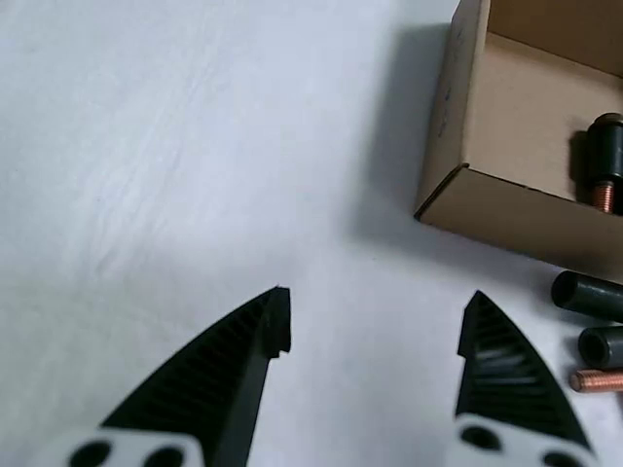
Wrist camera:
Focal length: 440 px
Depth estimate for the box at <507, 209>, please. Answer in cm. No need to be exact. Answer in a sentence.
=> The box at <507, 209> is at a depth of 20 cm.
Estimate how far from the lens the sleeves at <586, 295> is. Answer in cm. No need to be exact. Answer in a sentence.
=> Relative to the camera, the sleeves at <586, 295> sit at a depth of 21 cm.
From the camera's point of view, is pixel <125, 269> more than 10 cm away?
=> Yes
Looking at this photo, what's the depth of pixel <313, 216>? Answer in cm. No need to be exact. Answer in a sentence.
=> The distance between the lens and pixel <313, 216> is 22 cm.
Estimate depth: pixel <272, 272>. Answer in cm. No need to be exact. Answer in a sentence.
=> The camera's distance to pixel <272, 272> comes out to 20 cm.
